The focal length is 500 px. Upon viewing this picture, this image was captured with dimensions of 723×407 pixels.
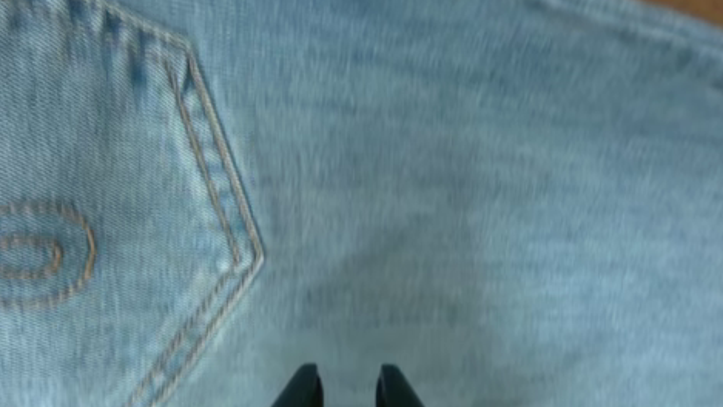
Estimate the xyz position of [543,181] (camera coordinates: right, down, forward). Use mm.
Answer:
(74, -9, 206)

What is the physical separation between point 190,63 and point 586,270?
0.18 meters

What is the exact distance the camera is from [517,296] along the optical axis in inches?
8.37

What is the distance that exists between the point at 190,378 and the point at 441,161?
0.394 ft

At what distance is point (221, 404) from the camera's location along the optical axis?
0.587 ft

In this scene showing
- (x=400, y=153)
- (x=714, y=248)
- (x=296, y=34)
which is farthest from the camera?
(x=714, y=248)

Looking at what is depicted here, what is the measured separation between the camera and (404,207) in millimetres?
188

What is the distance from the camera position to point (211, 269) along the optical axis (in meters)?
0.17

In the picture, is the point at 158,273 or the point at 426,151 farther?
the point at 426,151

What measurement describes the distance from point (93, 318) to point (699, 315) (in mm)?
272

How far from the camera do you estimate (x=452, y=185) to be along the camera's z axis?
19.3 centimetres

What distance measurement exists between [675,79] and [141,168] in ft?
0.69

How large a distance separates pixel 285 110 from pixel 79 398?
0.391 ft

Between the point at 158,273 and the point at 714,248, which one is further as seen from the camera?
the point at 714,248

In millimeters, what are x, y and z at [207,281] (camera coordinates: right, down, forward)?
(-53, 27, 169)

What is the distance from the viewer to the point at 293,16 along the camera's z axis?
15.7 centimetres

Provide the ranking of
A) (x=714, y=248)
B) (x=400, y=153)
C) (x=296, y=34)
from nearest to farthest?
1. (x=296, y=34)
2. (x=400, y=153)
3. (x=714, y=248)

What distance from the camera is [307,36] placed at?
0.16 metres

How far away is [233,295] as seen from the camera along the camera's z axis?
0.566ft

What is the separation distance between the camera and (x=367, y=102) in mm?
174

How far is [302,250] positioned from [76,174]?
0.08 metres

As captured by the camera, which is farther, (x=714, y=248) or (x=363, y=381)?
(x=714, y=248)

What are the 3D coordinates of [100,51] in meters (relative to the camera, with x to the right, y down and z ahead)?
(-0.074, -0.043, 0.142)
